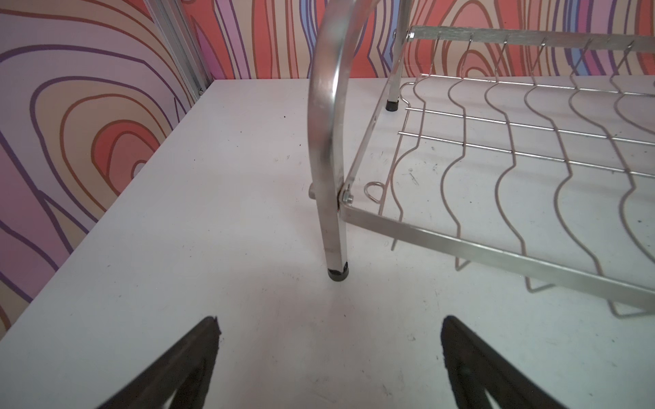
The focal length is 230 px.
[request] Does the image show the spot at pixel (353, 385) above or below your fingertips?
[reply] below
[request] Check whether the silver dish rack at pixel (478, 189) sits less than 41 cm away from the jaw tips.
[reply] yes
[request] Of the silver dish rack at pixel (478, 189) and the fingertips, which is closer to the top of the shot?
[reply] the silver dish rack at pixel (478, 189)
